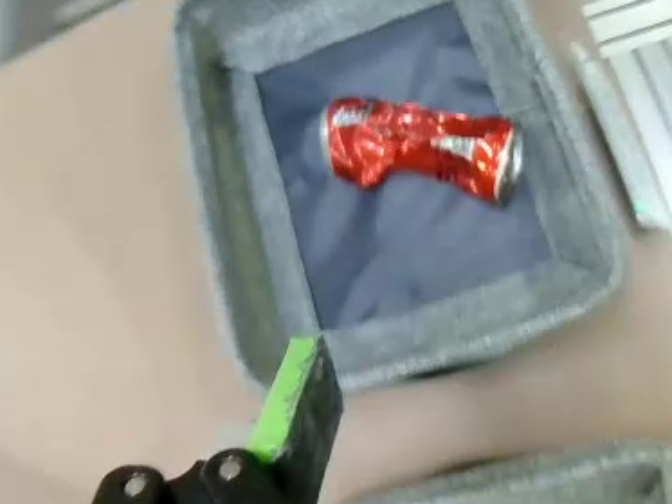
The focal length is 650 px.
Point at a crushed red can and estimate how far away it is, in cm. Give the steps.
Position in the image: (373, 137)
Edges: (323, 137), (520, 161)
Size in pixels = sqrt((520 - 323)^2 + (161 - 137)^2) = 198 px
True size ≈ 12.3 cm
Depth = focal length * true size / size in pixels = 650 * 12.3 / 198 = 40.4 cm
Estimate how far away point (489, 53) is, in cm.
44.1
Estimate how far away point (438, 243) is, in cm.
41.7
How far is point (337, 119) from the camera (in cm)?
40.9
